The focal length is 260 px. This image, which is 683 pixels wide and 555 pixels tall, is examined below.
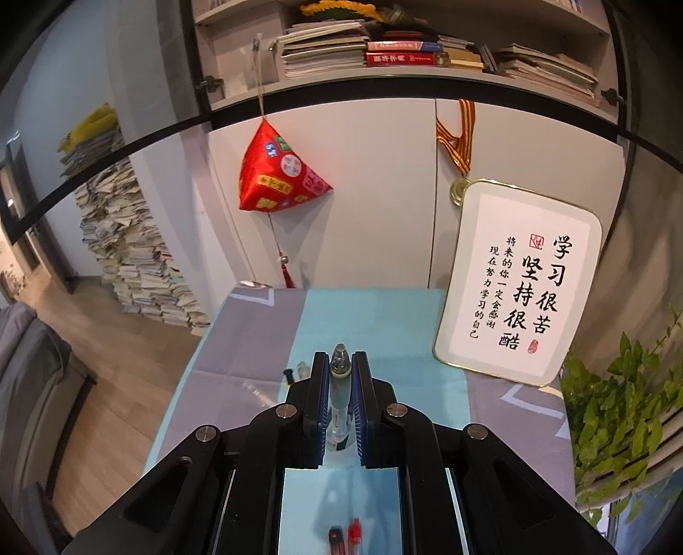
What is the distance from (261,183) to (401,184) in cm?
28.9

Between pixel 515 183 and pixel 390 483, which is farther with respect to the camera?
pixel 515 183

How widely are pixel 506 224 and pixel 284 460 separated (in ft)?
1.000

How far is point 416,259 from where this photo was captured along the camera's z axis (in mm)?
644

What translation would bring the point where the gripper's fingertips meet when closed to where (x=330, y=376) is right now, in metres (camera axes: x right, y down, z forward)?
(-0.005, 0.003, -0.013)

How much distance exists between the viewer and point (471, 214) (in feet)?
0.878

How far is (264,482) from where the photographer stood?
0.050 meters

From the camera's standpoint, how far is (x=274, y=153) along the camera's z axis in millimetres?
436

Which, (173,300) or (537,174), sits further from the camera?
(173,300)

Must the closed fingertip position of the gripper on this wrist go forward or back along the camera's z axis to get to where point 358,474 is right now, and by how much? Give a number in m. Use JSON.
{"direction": "forward", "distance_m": 0.117}

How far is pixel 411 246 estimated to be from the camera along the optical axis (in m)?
0.621

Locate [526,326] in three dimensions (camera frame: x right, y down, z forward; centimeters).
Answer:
(23.2, 4.4, 26.6)

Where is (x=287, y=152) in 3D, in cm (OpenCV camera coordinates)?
(-9.9, -26.6, 44.7)

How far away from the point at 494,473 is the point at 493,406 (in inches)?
11.58

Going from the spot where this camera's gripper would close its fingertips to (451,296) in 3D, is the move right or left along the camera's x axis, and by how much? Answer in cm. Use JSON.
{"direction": "right", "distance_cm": 13.8}

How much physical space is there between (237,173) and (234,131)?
0.109 m

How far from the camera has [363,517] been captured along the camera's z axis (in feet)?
0.673

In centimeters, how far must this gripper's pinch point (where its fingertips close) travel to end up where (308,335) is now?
28.4

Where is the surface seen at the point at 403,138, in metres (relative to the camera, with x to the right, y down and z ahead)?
(0.126, -0.304, 0.446)

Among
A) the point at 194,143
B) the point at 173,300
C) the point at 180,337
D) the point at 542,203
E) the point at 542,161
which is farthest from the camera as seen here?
the point at 180,337

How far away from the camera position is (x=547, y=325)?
25.1 cm

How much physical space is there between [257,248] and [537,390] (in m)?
0.723

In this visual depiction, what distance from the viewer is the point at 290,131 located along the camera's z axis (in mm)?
471

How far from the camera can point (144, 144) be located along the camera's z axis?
33.1 cm

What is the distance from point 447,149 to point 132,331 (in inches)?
67.81

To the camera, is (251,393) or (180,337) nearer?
(251,393)

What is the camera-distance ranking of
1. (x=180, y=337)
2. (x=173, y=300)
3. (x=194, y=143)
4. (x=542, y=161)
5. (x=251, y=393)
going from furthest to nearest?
1. (x=180, y=337)
2. (x=173, y=300)
3. (x=194, y=143)
4. (x=542, y=161)
5. (x=251, y=393)
